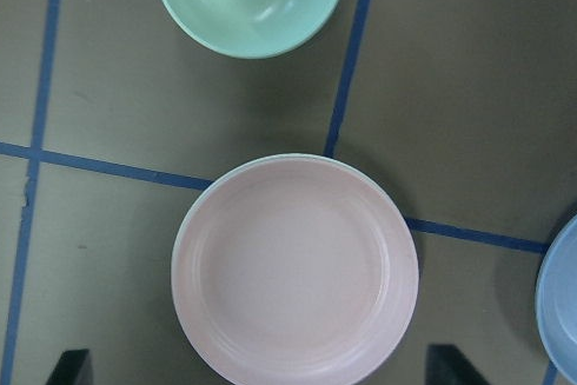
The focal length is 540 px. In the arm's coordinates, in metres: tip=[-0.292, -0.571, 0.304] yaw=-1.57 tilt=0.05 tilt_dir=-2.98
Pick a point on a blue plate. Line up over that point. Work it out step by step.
Blue plate: pixel (561, 285)
Going straight down, the gripper lands at: (225, 180)
Error right in the image ≈ 0.298 m
Error up in the image ≈ -0.100 m
Image right, in the arm's axes = (cos(yaw), sin(yaw)) = (cos(-1.57), sin(-1.57)) = (0.001, -1.000)
Image up, in the arm's axes = (-sin(yaw), cos(yaw)) = (1.000, 0.001)
Move = error right * image right + error up * image up = 0.298 * (0.001, -1.000) + (-0.100) * (1.000, 0.001) = (-0.100, -0.298) m
New position = tip + move = (-0.292, -0.571) + (-0.100, -0.298) = (-0.392, -0.869) m
Distance to move = sqrt((-0.100)^2 + (-0.298)^2) = 0.314 m
Already lined up (within 0.02 m)? 0.314 >= 0.02, so no
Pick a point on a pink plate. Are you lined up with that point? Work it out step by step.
Pink plate: pixel (297, 271)
Going straight down, the gripper lands at: (225, 180)
Error right in the image ≈ 0.064 m
Error up in the image ≈ -0.085 m
Image right, in the arm's axes = (cos(yaw), sin(yaw)) = (cos(-1.57), sin(-1.57)) = (0.001, -1.000)
Image up, in the arm's axes = (-sin(yaw), cos(yaw)) = (1.000, 0.001)
Move = error right * image right + error up * image up = 0.064 * (0.001, -1.000) + (-0.085) * (1.000, 0.001) = (-0.085, -0.064) m
New position = tip + move = (-0.292, -0.571) + (-0.085, -0.064) = (-0.377, -0.635) m
Distance to move = sqrt((-0.085)^2 + (-0.064)^2) = 0.106 m
Lined up (within 0.02 m)? 0.106 >= 0.02, so no
